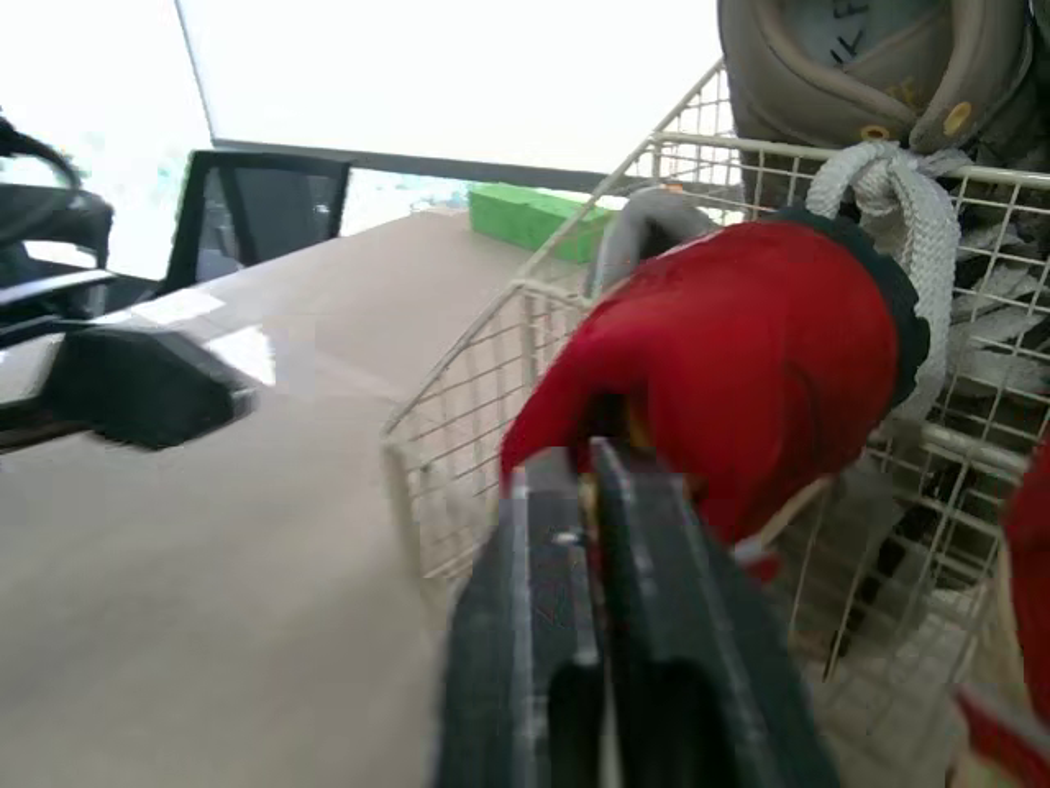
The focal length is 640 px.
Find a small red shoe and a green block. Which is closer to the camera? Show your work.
Small red shoe: pixel (760, 345), depth ≈ 10.6 cm
Green block: pixel (515, 214), depth ≈ 67.3 cm
Compare the depths: 10.6 < 67.3
Answer: small red shoe
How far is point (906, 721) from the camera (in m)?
0.223
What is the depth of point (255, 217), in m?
1.096
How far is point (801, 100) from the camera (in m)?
0.184
